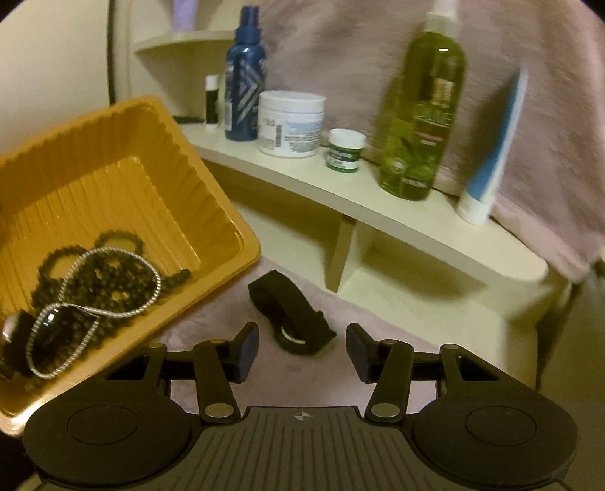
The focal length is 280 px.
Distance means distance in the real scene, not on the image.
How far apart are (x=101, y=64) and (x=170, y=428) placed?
0.619m

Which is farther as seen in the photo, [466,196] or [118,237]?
[118,237]

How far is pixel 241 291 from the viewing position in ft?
0.794

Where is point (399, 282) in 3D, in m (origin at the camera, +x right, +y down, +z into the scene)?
(0.104, 0.024, 0.282)

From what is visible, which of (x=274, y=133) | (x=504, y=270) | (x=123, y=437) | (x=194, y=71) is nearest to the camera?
(x=123, y=437)

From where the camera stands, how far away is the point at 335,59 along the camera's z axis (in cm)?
21.3

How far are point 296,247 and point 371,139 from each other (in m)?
0.140

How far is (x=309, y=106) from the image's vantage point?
0.712 ft

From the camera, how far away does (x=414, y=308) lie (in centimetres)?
25.7

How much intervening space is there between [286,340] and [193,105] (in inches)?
14.59

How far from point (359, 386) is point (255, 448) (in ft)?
0.523

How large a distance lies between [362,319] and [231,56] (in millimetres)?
280

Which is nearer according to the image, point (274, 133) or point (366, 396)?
point (366, 396)

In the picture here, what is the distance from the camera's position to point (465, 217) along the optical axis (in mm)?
196

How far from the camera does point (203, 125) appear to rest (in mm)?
327

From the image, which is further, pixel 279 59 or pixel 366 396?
pixel 279 59

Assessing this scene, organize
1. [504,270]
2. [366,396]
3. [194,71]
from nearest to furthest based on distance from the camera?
[504,270]
[366,396]
[194,71]

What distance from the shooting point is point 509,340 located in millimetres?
229

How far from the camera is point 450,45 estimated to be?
134 millimetres

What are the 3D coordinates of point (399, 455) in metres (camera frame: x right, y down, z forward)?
(0.018, 0.037, 0.041)

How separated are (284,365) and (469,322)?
0.194 m

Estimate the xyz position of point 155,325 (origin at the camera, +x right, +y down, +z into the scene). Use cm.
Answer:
(-9.7, 4.4, 16.8)

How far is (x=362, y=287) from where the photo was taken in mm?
270
